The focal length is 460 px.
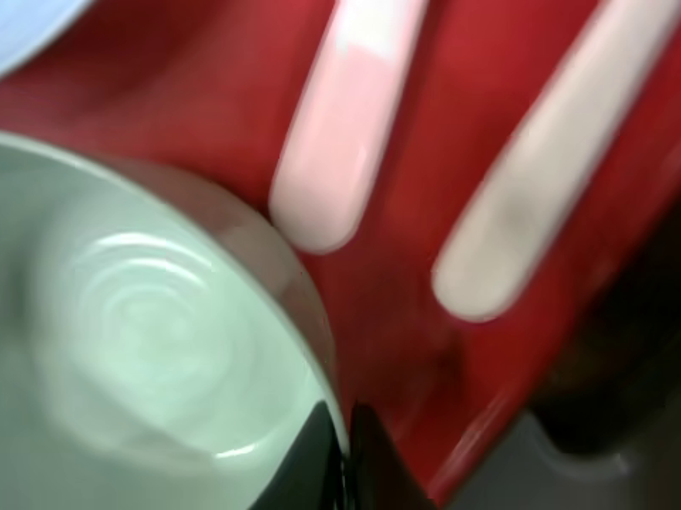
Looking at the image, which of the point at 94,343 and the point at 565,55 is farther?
the point at 94,343

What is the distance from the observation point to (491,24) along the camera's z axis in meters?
0.099

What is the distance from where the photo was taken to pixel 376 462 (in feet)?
0.217

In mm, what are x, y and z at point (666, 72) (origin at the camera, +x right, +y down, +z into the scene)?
(69, -39, 97)

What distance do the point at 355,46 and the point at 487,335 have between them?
79 millimetres

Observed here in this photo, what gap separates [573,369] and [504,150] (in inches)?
2.61

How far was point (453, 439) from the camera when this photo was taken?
0.442ft

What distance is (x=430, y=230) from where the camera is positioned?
115 mm

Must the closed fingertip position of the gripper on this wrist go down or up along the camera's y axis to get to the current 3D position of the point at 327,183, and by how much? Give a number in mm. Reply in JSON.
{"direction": "up", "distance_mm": 51}

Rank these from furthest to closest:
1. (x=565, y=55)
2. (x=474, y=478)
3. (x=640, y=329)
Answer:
(x=474, y=478) > (x=640, y=329) > (x=565, y=55)

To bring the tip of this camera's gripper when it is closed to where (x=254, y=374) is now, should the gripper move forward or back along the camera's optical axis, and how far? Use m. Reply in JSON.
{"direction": "forward", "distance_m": 0.030}

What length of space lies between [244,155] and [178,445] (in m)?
0.089

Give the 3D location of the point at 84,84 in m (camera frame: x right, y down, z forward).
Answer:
(-0.060, -0.040, 0.107)

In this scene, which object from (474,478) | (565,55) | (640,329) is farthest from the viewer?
(474,478)

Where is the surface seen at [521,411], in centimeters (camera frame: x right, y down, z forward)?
(5.2, 4.5, 13.3)

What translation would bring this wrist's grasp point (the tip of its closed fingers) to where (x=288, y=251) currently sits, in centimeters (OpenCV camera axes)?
(-1.3, -3.5, 2.2)

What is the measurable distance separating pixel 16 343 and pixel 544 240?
5.52 inches

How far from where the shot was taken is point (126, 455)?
0.448 ft

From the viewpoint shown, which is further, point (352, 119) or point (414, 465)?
point (414, 465)

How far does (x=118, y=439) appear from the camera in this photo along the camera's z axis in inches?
5.36

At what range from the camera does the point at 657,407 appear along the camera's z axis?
0.424 ft

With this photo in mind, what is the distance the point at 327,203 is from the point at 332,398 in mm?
46

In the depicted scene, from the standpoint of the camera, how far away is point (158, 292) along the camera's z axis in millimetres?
119

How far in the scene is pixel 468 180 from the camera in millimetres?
109

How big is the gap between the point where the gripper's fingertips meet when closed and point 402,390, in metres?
0.043

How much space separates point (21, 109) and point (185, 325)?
6.5 cm
